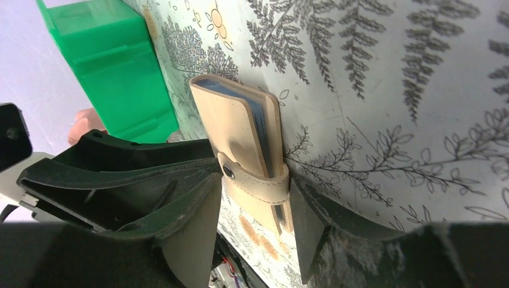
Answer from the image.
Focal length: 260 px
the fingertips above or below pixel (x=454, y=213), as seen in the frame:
above
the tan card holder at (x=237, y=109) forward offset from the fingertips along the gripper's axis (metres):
0.017
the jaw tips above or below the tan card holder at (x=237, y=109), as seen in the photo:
below
